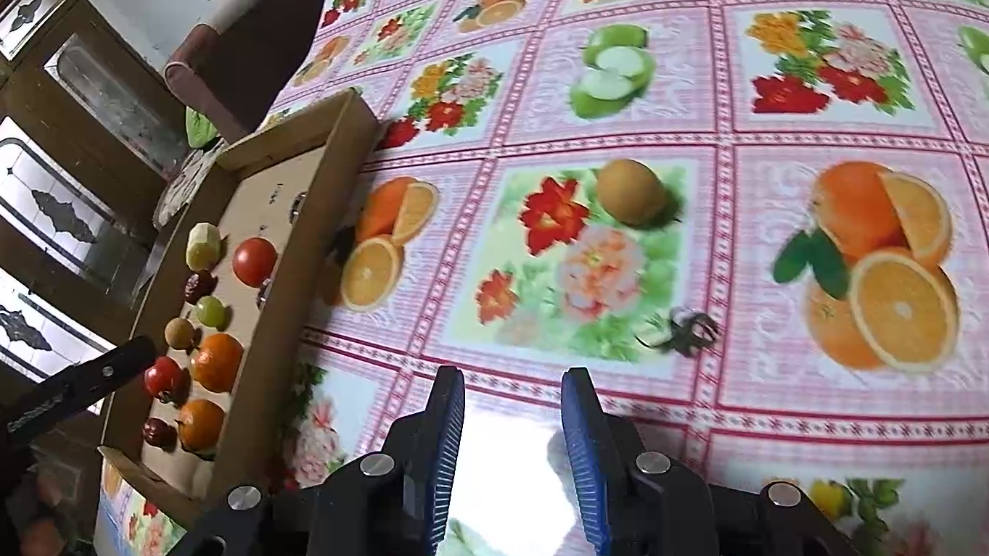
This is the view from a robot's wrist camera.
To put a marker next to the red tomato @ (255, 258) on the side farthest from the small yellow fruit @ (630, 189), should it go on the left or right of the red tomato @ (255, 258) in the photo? left
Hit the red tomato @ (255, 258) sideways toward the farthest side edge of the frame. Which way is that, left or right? right
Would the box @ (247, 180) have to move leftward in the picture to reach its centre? no
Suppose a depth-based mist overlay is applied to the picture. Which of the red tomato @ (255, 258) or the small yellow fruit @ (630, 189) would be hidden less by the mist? the small yellow fruit
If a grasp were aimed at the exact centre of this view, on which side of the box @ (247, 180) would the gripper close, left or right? right
